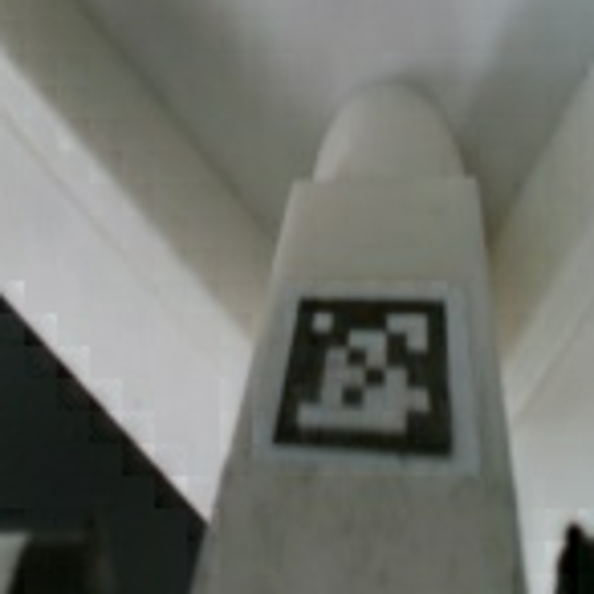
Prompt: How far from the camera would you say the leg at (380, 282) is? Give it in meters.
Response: 0.086 m.

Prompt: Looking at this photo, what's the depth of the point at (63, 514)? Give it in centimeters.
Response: Depth: 18.0 cm.

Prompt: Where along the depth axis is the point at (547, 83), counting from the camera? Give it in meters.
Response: I'd say 0.126 m.

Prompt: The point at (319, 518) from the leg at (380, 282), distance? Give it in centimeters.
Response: Looks like 2.8 cm.

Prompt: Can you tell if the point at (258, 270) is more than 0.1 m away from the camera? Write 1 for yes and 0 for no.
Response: 1

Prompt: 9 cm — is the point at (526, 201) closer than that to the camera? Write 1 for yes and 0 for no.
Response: 0

